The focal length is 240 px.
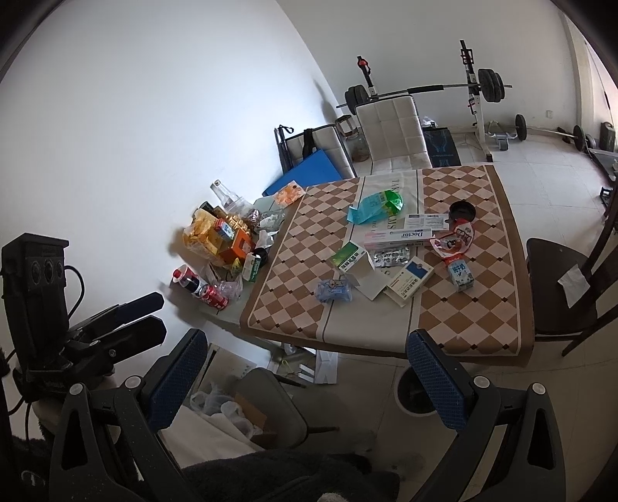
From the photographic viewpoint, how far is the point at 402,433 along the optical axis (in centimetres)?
86.5

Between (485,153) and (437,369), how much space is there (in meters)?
2.459

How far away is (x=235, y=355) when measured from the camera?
3.570ft

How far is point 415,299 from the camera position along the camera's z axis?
21.84 inches

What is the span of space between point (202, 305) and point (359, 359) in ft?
2.839

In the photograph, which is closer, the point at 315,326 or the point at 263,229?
the point at 315,326

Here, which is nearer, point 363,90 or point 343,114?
point 363,90

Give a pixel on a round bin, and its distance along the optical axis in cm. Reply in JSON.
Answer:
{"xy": [415, 395], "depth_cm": 86.3}

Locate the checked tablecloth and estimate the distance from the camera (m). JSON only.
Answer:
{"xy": [302, 270], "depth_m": 0.793}

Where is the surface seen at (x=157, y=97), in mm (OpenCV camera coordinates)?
(-650, -721, 697)

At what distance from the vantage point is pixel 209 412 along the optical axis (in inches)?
28.62

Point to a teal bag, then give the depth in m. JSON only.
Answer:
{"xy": [374, 205], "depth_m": 0.766}

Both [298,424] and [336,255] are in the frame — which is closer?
[336,255]

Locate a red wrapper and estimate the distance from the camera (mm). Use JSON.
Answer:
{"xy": [455, 239], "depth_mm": 570}

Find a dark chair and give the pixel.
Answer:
(559,285)

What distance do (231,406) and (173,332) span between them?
0.391 meters

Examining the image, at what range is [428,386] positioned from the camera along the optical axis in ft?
0.282

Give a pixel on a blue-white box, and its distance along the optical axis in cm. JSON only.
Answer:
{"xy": [408, 277], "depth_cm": 59.1}

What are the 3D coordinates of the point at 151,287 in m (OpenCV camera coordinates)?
(-0.601, 0.099, 0.786)

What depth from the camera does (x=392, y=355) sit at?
53.9 cm

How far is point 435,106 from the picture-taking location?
5.850 feet

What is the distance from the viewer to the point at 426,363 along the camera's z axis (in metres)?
0.091

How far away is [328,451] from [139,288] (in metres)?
1.184
